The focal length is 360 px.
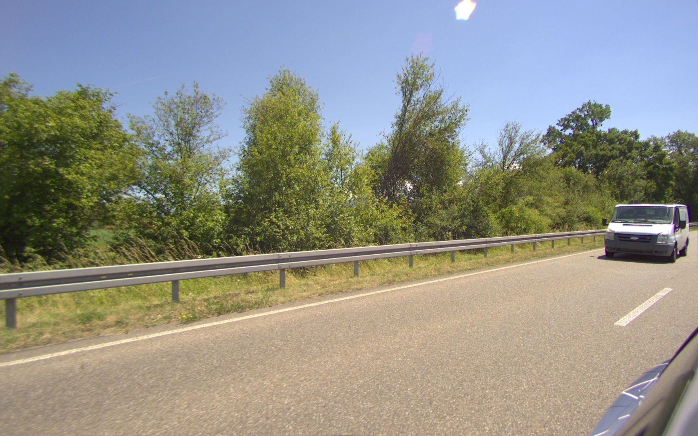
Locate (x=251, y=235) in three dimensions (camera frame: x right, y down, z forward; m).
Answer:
(-2.71, 0.61, 10.54)

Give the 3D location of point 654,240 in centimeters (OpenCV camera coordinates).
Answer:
(1029, 86, 1198)

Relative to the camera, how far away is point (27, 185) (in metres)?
10.5

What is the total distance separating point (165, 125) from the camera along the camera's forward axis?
10.2 meters

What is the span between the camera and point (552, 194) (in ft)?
83.8

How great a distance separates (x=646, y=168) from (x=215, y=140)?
49.2m

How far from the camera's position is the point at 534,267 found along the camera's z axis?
1017 centimetres

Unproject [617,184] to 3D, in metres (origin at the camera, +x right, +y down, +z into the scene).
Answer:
(29.46, -3.10, 38.88)

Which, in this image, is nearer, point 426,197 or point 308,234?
point 308,234

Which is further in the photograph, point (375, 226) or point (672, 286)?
point (375, 226)

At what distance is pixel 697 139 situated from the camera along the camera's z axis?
204 feet

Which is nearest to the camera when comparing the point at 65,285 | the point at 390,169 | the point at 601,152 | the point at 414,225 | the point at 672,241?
the point at 65,285

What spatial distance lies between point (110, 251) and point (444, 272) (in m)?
8.47

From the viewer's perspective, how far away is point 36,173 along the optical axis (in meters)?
11.6

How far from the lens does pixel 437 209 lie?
17083 millimetres

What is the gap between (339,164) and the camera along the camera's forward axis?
46.7 feet

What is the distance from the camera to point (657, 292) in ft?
22.9

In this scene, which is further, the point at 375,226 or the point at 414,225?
the point at 414,225

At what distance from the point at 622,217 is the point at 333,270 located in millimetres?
12067

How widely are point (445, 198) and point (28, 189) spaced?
16314 millimetres

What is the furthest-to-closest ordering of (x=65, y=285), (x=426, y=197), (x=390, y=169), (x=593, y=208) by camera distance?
1. (x=593, y=208)
2. (x=390, y=169)
3. (x=426, y=197)
4. (x=65, y=285)

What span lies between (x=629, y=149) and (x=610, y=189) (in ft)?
34.7

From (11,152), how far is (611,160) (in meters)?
52.6
